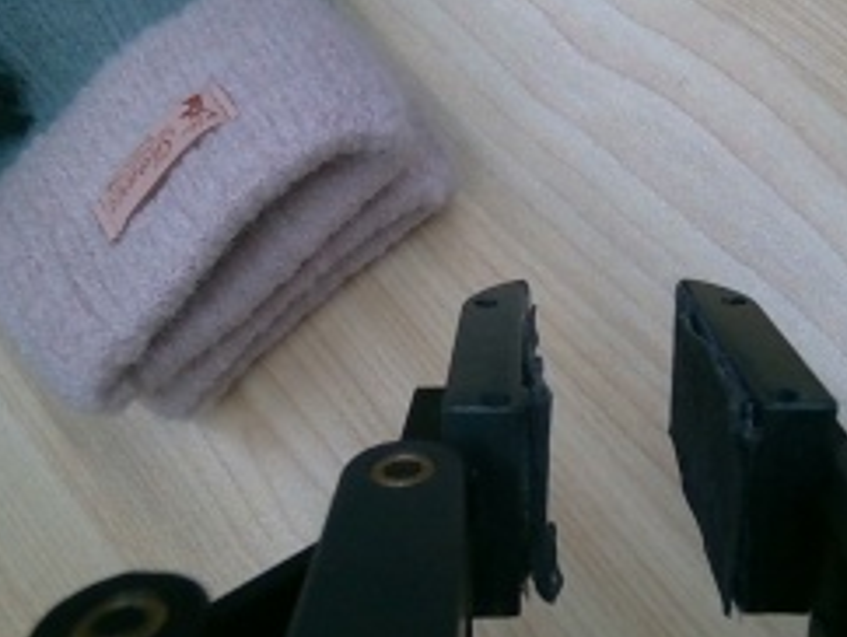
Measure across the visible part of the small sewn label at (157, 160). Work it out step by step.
Physical size ≈ 3.1 cm
Edges: (101, 221), (223, 91)
Size in the image = sqrt((223 - 101)^2 + (221 - 91)^2) = 178 px
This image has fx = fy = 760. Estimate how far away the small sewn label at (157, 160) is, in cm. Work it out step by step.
Depth = focal length * physical size / size in the image = 760 * 3.1 / 178 = 13.2 cm
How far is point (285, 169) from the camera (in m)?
0.126
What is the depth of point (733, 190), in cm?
16.8
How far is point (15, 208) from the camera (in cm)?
13.9
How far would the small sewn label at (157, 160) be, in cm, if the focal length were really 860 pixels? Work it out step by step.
Depth = focal length * physical size / size in the image = 860 * 3.1 / 178 = 15.0 cm
